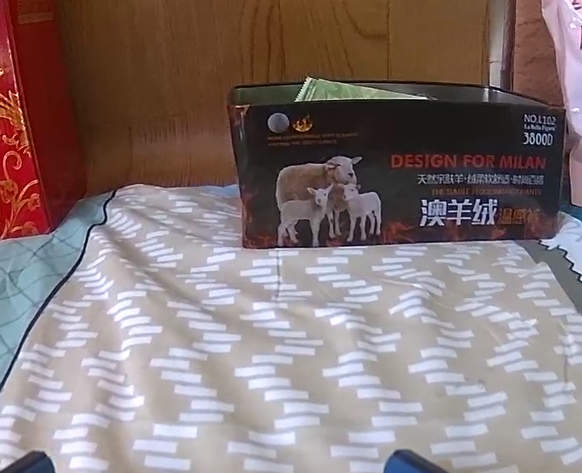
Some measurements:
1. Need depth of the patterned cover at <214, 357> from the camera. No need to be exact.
About 20 centimetres.
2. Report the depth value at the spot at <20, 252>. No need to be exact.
About 31 centimetres.
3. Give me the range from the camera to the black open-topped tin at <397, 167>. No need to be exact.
About 29 centimetres.
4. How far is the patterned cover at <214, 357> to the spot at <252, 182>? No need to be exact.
About 11 centimetres.
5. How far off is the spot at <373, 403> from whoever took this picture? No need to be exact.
About 18 centimetres.
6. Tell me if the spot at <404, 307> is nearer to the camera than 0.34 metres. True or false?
True.
